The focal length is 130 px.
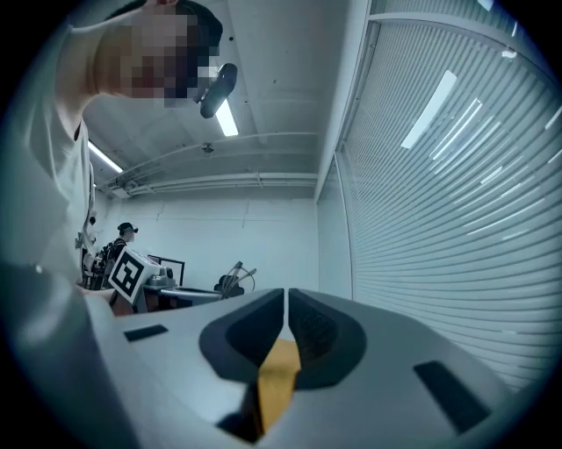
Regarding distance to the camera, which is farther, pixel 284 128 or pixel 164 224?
pixel 164 224

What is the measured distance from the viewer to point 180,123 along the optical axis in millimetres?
1948

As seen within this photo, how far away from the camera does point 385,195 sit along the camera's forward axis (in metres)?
0.515

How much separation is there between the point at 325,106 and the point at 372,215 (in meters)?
1.580

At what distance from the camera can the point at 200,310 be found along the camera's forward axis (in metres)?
0.065

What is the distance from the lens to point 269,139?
2.318 m

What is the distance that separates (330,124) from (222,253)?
101.77 inches

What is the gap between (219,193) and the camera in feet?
9.319

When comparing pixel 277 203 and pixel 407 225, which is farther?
pixel 277 203

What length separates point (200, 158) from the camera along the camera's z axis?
2410 millimetres

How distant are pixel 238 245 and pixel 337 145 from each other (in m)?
2.158

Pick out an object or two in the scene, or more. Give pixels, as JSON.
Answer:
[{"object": "glasses", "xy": [234, 279]}]

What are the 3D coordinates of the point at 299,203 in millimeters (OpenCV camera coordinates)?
(282, -391, 2556)

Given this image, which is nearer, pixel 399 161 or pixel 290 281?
pixel 399 161

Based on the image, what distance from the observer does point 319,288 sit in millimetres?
1768

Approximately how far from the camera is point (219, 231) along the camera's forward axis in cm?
247.7

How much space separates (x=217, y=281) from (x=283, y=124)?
10.060 ft

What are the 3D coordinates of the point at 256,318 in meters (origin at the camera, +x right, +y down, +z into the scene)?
(-0.018, 0.061, 0.073)
